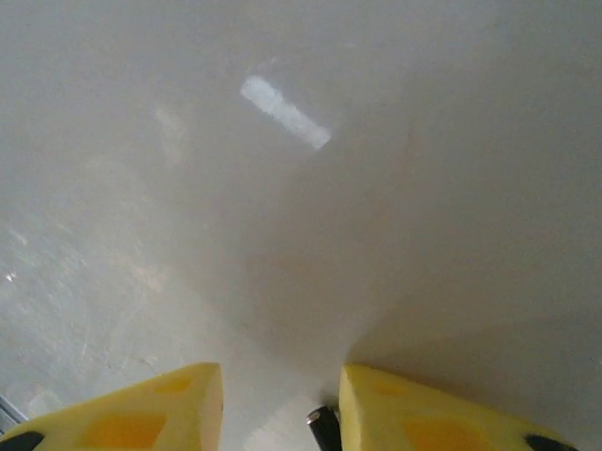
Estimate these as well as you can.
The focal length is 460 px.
What distance separates the spot at pixel (263, 450) from the camera, in inches? Answer in JSON.
Answer:
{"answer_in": 4.7}
So how far away from us is the spot at pixel (180, 123) in this picture, in inches? Answer in JSON.
Answer:
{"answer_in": 3.1}
Looking at this photo, what's the depth of the spot at pixel (303, 307), in inches? Answer in JSON.
Answer:
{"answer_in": 3.5}
